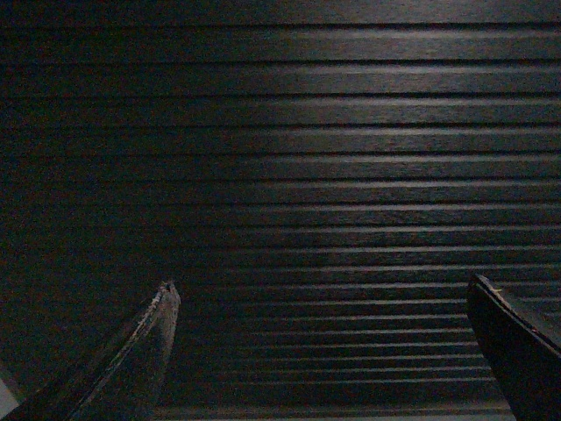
camera-to-pixel (457, 165) distance - 27.9 centimetres
pixel (368, 379)/pixel (9, 138) farther from lens - pixel (368, 379)
farther target (pixel (486, 290), pixel (253, 123)) - pixel (253, 123)
pixel (389, 219) depth - 30.4 centimetres
pixel (131, 324) range from camera - 8.0 centimetres
